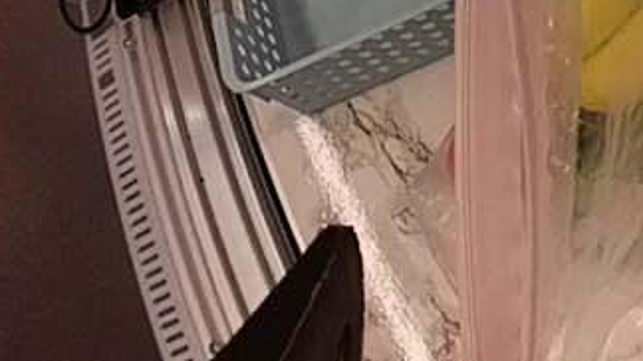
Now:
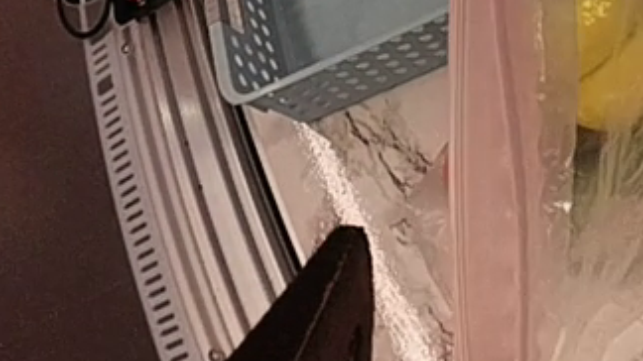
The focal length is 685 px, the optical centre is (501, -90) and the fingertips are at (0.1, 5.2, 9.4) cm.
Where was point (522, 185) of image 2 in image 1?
[532, 138]
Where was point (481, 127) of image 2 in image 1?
[489, 85]
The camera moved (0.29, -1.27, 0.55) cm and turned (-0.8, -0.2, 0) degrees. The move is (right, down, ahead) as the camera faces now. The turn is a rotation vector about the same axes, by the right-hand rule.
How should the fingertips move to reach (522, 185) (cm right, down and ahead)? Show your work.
In image 1: (532, 138)
Lens distortion: too large to triangulate
Estimated depth ≈ 13.3 cm
Right of the camera ≈ 0.4 cm
Down from the camera ≈ 5.7 cm
From the fingertips = (right, down, depth) − fingertips = (0.4, 5.7, 13.3) − (0.1, 5.2, 9.4) = (0.3, 0.5, 3.9) cm
Between the fingers? no
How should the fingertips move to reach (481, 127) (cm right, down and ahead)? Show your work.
In image 1: (489, 85)
Lens distortion: too large to triangulate
Estimated depth ≈ 13.6 cm
Right of the camera ≈ -0.4 cm
Down from the camera ≈ 4.5 cm
From the fingertips = (right, down, depth) − fingertips = (-0.4, 4.5, 13.6) − (0.1, 5.2, 9.4) = (-0.5, -0.7, 4.2) cm
Between the fingers? no
